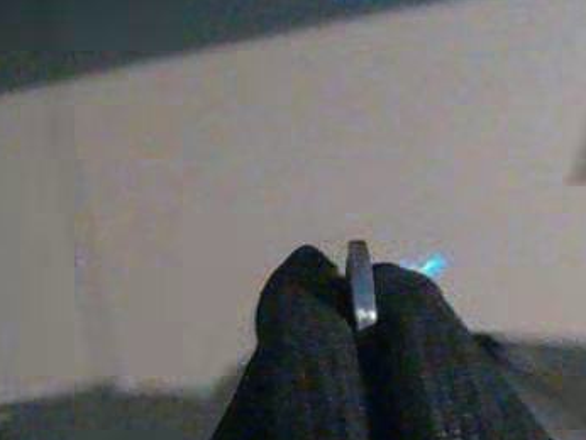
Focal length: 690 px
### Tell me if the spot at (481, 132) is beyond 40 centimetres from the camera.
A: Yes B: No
A: Yes

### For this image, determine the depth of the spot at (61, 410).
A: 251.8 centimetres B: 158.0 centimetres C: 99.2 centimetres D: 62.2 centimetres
D: 62.2 centimetres

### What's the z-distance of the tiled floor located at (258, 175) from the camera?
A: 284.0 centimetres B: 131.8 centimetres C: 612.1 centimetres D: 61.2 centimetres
D: 61.2 centimetres

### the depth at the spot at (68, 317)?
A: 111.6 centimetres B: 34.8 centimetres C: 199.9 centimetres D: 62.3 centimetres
D: 62.3 centimetres

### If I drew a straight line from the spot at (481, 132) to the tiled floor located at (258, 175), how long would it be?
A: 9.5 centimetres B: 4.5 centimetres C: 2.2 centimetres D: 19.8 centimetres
D: 19.8 centimetres

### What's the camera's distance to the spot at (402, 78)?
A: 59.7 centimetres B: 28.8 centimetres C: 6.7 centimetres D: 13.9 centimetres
A: 59.7 centimetres

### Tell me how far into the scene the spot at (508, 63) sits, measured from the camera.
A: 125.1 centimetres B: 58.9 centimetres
B: 58.9 centimetres

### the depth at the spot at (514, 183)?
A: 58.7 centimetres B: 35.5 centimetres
A: 58.7 centimetres

